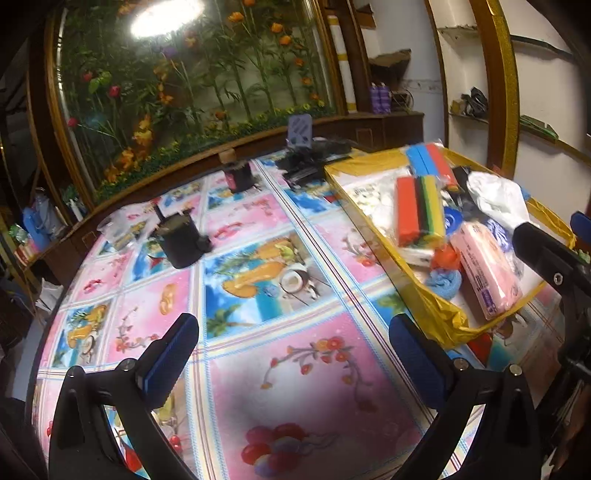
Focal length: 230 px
ok so the point at <328, 91> and the point at <185, 410>, which one is further away from the camera in this shot
The point at <328, 91>
Does the tray near <440, 317> fall at a range of less than 20 centimeters from the camera? Write 1 for yes and 0 for no.
1
How far back from the lens is the pink pack near <484, 266>? (Unit: centimetres)
Roughly 12.3 centimeters
Say which is nearer to the lens: the point at <266, 117> or the point at <365, 372>.
The point at <365, 372>
What distance is there between the pink pack near <484, 266> and the point at <447, 85>? (Unit: centimetres)
Roughly 128.7 centimeters
